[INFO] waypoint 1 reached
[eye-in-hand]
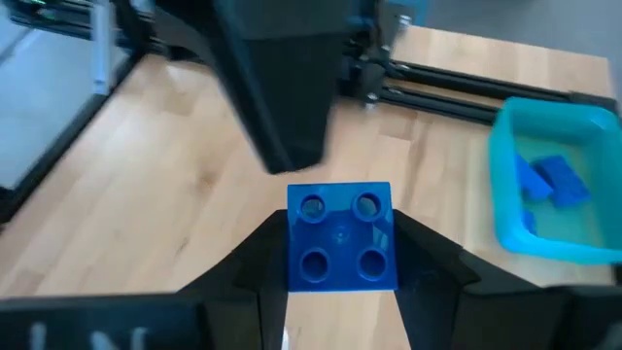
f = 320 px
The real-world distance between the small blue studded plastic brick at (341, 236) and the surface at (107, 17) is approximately 57 centimetres.
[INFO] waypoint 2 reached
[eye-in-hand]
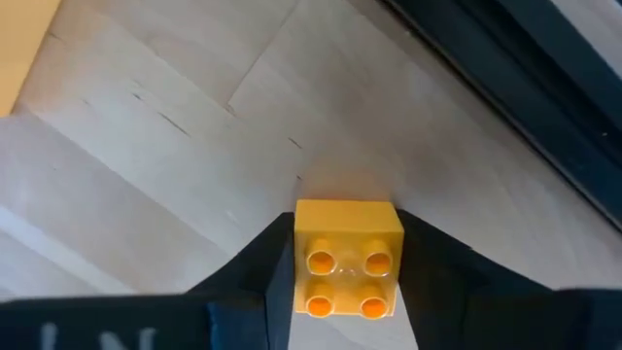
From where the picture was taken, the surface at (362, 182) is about 11 centimetres away.
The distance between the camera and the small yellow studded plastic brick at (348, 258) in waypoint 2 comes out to 9 centimetres.
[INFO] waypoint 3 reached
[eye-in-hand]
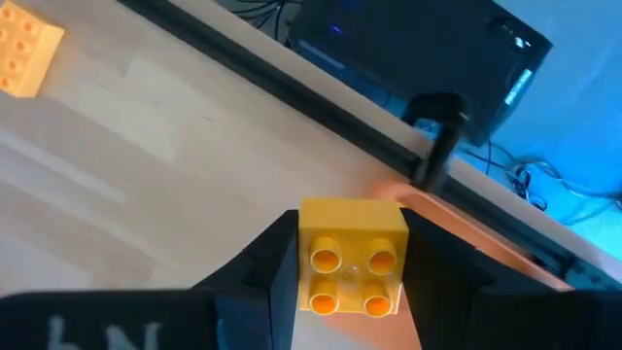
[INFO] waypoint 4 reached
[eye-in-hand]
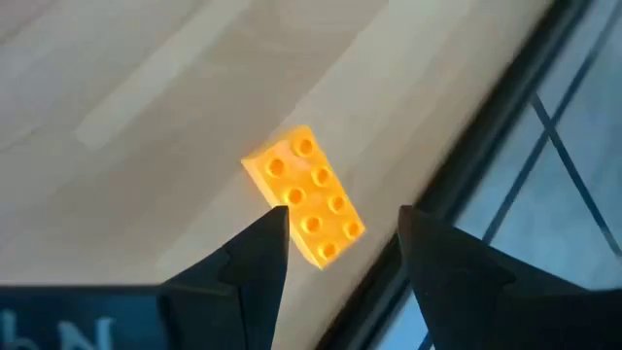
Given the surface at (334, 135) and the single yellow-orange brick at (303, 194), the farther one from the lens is the surface at (334, 135).
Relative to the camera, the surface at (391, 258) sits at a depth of 20 centimetres.
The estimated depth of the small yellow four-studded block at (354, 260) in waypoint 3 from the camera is 9 centimetres.
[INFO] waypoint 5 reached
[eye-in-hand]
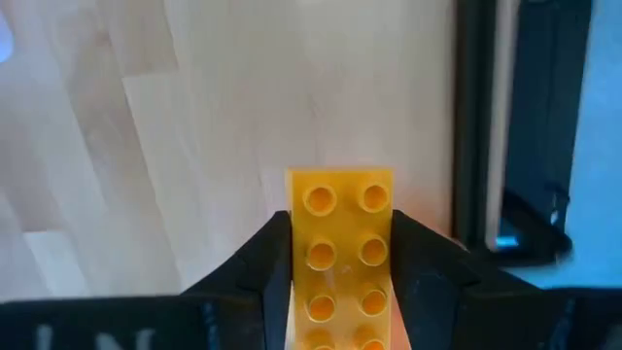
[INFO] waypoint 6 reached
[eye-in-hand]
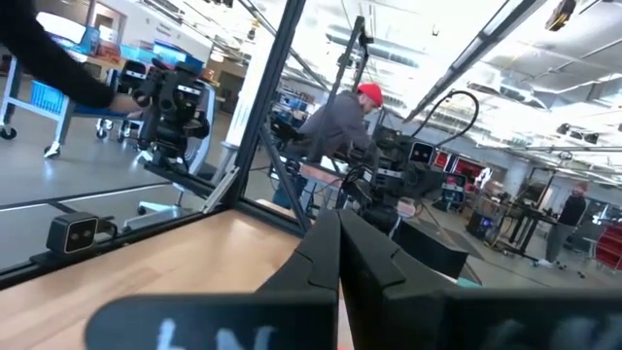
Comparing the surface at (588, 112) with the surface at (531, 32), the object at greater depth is the surface at (588, 112).
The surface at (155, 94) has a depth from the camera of 84 centimetres.
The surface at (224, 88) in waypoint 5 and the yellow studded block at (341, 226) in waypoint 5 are 18 centimetres apart.
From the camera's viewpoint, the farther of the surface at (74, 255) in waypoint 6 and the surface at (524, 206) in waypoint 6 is the surface at (524, 206) in waypoint 6.
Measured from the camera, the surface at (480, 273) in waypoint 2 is 6 centimetres away.
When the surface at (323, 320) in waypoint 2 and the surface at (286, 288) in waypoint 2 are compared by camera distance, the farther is the surface at (323, 320) in waypoint 2.
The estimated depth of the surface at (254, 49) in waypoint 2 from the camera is 9 centimetres.
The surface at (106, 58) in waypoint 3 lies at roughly 26 centimetres from the camera.
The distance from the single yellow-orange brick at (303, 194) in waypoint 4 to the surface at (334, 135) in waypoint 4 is 5 centimetres.
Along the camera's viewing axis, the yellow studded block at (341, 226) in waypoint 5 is 9 centimetres out.
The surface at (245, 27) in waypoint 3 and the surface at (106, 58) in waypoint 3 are 12 centimetres apart.
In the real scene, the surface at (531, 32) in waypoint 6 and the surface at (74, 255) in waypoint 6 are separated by 476 centimetres, point to point.
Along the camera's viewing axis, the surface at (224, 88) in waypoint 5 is 23 centimetres out.
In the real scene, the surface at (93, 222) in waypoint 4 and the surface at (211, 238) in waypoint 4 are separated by 5 centimetres, point to point.
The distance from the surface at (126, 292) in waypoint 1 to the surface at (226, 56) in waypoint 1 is 37 centimetres.
